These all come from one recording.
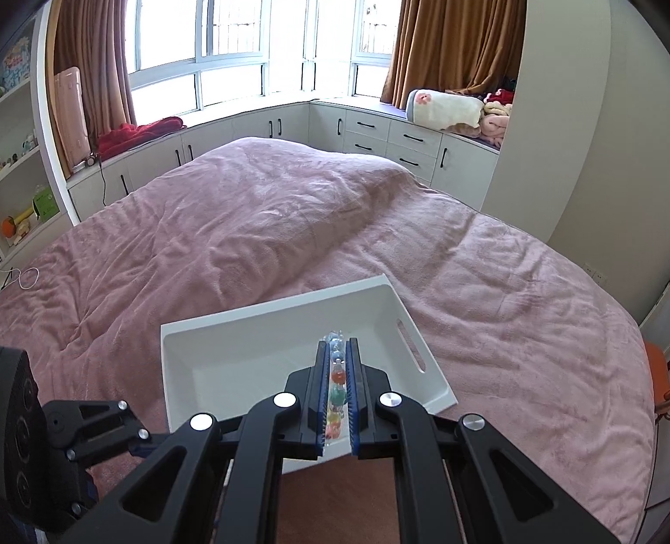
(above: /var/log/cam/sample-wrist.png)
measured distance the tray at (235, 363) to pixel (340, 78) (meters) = 2.69
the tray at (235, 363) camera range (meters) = 0.34
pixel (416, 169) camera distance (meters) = 1.58
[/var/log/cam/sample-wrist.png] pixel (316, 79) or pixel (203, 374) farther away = pixel (316, 79)
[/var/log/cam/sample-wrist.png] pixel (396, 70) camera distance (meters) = 1.63
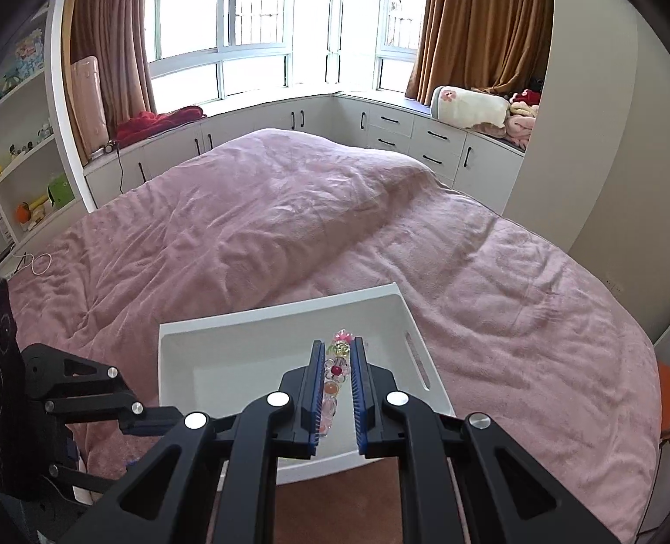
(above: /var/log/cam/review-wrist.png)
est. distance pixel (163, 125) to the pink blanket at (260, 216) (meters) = 1.19
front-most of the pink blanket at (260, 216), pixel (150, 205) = pink blanket at (260, 216)
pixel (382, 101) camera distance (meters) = 1.53
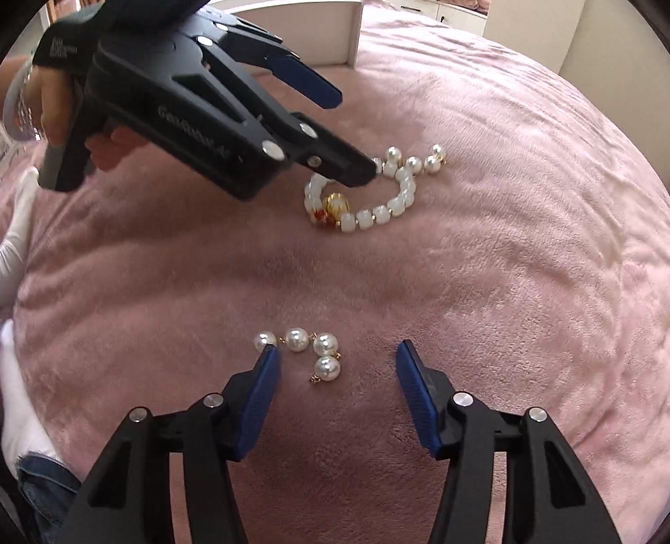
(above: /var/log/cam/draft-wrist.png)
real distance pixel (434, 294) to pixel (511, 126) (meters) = 0.21
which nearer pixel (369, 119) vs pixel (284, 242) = pixel (284, 242)
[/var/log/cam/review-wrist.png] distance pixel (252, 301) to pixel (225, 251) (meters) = 0.12
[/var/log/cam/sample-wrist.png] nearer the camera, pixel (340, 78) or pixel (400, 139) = pixel (400, 139)
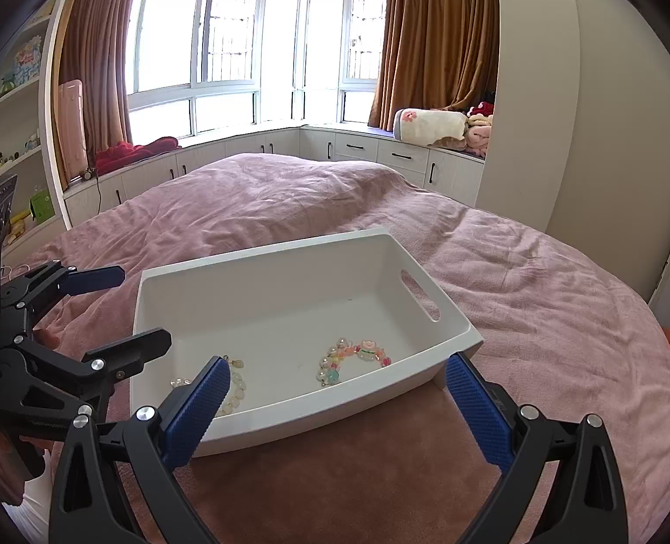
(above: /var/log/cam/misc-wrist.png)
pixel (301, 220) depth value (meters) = 0.49
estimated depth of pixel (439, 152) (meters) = 1.40
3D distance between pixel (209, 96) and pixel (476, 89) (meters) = 2.08
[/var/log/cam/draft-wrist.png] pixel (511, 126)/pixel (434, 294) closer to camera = pixel (434, 294)
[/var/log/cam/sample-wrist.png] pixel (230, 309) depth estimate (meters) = 0.39
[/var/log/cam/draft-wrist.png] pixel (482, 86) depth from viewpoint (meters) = 0.24
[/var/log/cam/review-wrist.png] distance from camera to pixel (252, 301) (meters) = 0.40
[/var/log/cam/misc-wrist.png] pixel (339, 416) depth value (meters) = 0.22
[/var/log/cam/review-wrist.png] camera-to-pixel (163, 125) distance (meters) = 1.07
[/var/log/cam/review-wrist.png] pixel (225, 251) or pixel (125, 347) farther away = pixel (225, 251)
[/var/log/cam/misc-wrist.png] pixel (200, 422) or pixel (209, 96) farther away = pixel (209, 96)
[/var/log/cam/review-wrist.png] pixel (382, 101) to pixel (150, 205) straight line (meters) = 1.56
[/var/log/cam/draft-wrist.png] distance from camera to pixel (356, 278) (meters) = 0.14
